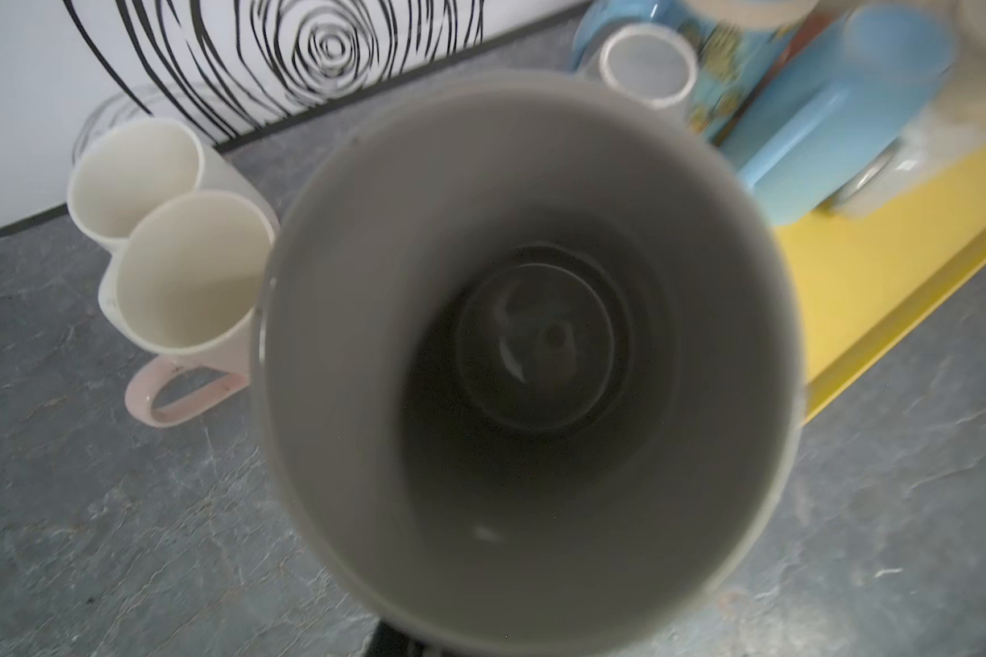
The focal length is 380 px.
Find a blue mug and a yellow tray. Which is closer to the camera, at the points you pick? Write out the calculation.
Blue mug: at (841, 102), depth ≈ 20.9 cm
Yellow tray: at (875, 270), depth ≈ 27.8 cm
Compare the depths: 20.9 < 27.8
Closer to the camera: blue mug
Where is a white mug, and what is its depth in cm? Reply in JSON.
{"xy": [185, 270], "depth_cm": 21.6}
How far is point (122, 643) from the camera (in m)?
0.23
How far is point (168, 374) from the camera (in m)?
0.19
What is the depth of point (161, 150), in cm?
24.0
